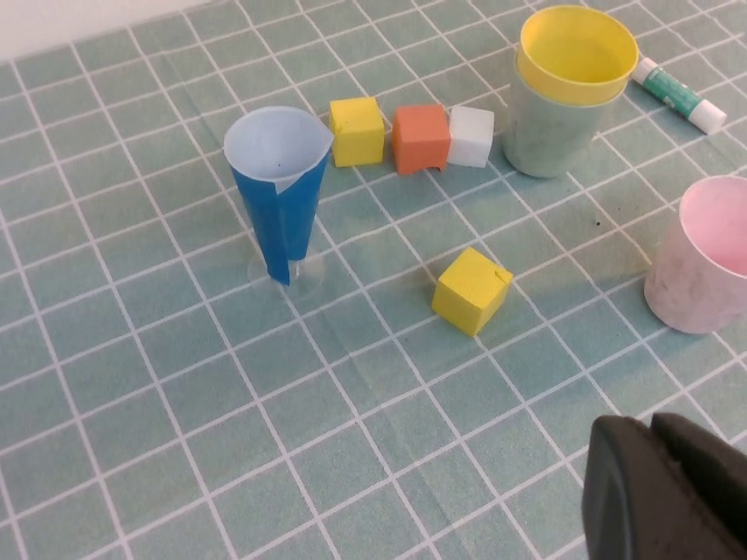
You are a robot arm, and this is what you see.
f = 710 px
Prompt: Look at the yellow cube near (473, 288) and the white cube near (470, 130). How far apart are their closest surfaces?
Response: 102 mm

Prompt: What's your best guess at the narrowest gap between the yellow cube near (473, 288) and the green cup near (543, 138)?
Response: 104 mm

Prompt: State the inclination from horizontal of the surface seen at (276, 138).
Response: 67 deg

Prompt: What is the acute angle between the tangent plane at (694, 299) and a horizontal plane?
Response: 79 deg

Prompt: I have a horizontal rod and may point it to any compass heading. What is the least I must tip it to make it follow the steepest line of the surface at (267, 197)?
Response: 80 deg

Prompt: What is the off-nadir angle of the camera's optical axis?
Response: 33 deg

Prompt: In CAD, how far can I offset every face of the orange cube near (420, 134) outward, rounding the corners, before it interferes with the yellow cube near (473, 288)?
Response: 95 mm

